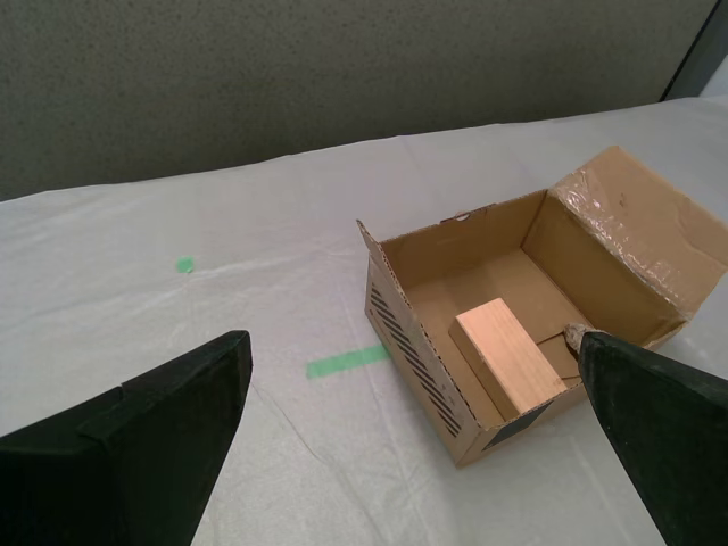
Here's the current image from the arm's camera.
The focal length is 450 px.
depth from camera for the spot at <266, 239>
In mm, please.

~574 millimeters

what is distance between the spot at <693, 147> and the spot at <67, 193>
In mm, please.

~994 millimeters

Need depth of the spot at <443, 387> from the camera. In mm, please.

~365 millimeters

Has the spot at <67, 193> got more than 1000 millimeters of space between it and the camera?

no

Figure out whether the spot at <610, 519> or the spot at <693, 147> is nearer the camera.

the spot at <610, 519>

